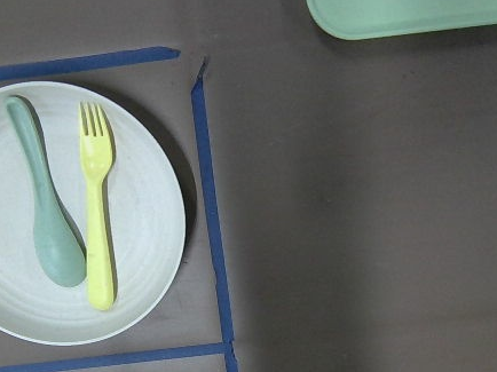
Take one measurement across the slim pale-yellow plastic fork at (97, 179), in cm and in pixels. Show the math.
Physical size ≈ 15.7 cm
Edges: (96, 104), (101, 309)
Apparent size = sqrt((101 - 96)^2 + (309 - 104)^2) = 205 px
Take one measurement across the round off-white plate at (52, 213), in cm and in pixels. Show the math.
Physical size ≈ 20.5 cm
Edges: (52, 82), (52, 343)
Apparent size = 343 - 82 = 261 px
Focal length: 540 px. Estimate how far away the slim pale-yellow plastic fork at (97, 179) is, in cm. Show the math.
Distance from the camera = focal length * physical size / apparent size = 540 * 15.7 / 205 = 41.4 cm
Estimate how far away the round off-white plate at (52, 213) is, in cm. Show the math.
Distance from the camera = focal length * physical size / apparent size = 540 * 20.5 / 261 = 42.4 cm
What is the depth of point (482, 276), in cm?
43.0
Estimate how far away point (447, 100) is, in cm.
39.6
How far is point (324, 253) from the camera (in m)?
0.426
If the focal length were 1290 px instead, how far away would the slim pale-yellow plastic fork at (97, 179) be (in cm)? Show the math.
Distance from the camera = focal length * physical size / apparent size = 1290 * 15.7 / 205 = 98.8 cm
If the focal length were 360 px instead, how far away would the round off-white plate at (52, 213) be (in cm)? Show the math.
Distance from the camera = focal length * physical size / apparent size = 360 * 20.5 / 261 = 28.3 cm
